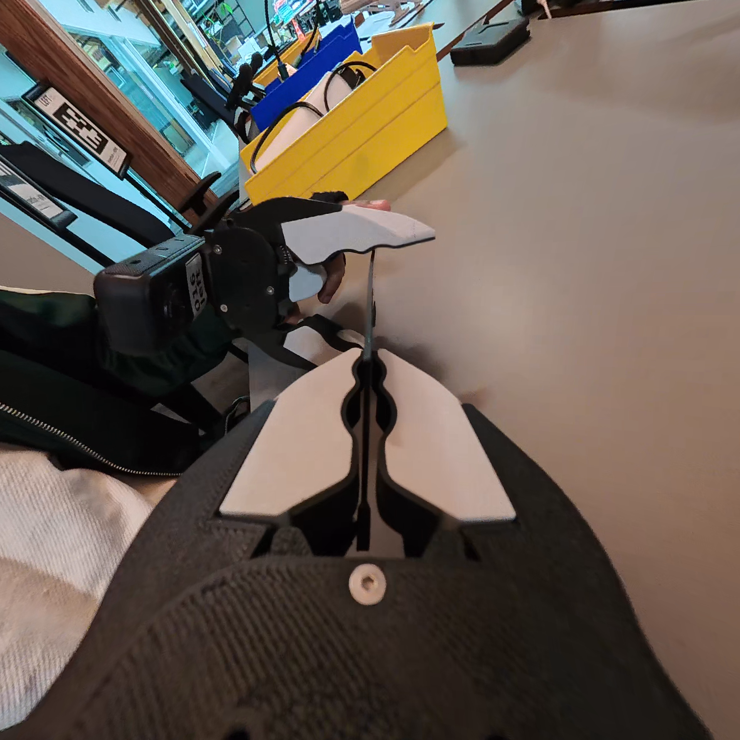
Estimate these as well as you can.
Q: Please report the distance between the lens and the point at (725, 133).
A: I'd say 213mm.
Q: Can you tell how far the point at (313, 157) is from the camera?
A: Depth: 390mm.
Q: For this image, determine the depth of the point at (397, 182).
A: 414mm.
Q: What's the range from the camera to the point at (123, 364)?
A: It's 359mm away.
